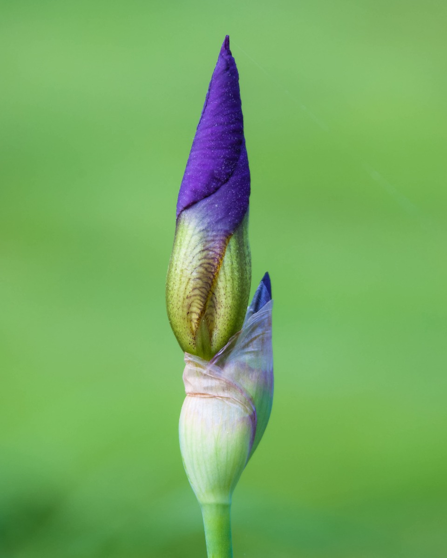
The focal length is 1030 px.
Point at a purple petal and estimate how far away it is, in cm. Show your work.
Pixel: (218, 153)
Opposite edges: (215, 229), (226, 36)
Size in pixels = √((226 − 215)² + (229 − 36)²) = 193 px
True size ≈ 4.4 cm
Depth = focal length × true size ÷ size in pixels = 1030 × 4.4 ÷ 193 = 23.5 cm
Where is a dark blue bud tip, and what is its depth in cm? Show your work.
Pixel: (260, 295)
Opposite edges: (246, 319), (269, 275)
Size in pixels = √((269 − 246)² + (319 − 275)²) = 50 px
True size ≈ 1.2 cm
Depth = focal length × true size ÷ size in pixels = 1030 × 1.2 ÷ 50 = 24.7 cm
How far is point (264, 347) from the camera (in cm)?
24.1
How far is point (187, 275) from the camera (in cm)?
22.8
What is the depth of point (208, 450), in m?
0.239
